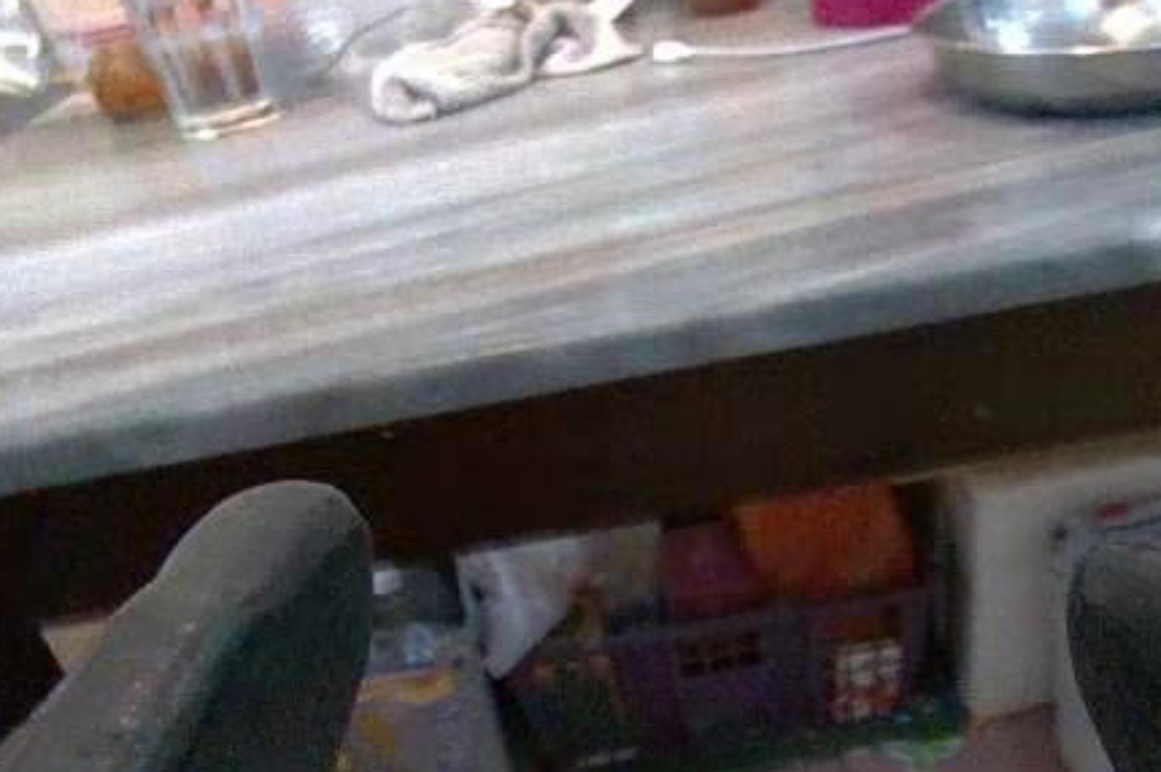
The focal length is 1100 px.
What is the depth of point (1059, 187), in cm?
34.7
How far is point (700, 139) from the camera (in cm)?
43.7
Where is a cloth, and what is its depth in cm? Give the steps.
Location: (506, 47)
Edge pixels: (372, 90), (618, 18)
Size in pixels = √((618 - 372)² + (90 - 18)²) = 256 px
Physical size ≈ 13.7 cm
Depth = focal length × physical size / size in pixels = 1100 × 13.7 / 256 = 58.9 cm
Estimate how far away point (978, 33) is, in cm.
44.8
